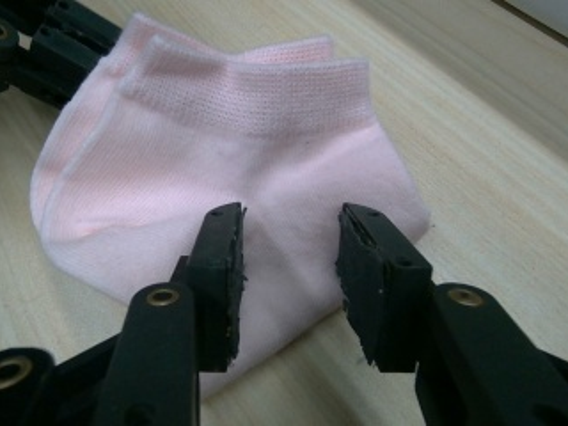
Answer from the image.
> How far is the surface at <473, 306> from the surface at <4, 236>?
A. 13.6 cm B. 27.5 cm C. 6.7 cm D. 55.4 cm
A.
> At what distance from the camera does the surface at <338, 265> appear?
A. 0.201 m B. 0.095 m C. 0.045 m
B.
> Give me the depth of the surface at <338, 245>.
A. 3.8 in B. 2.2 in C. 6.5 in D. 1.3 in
A.
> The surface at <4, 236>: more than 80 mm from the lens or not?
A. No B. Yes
B.
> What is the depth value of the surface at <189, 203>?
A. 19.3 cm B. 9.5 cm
B.
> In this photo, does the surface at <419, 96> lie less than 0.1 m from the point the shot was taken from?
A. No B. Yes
A.
